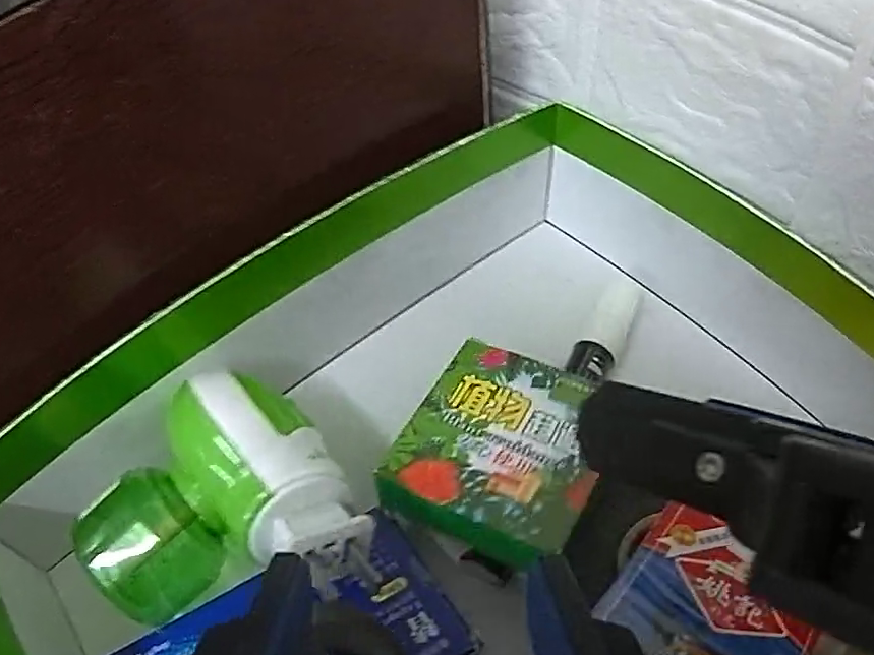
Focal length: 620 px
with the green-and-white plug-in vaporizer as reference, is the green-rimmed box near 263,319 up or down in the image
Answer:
Up
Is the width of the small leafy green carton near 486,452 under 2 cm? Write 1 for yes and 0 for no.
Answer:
0
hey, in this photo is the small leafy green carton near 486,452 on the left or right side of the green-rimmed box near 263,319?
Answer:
Right
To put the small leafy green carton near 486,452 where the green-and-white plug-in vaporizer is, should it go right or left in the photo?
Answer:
Left
